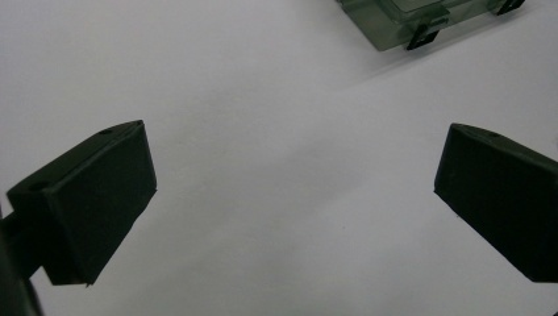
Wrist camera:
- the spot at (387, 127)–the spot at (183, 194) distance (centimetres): 15.1
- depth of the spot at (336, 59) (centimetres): 23.5
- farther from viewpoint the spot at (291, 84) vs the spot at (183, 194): spot at (291, 84)
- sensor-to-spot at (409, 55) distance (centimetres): 24.5
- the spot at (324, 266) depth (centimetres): 16.6
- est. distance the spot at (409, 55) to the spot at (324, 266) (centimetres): 19.2
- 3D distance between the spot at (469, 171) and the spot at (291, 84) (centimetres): 15.9
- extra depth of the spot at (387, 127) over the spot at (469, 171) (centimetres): 13.4
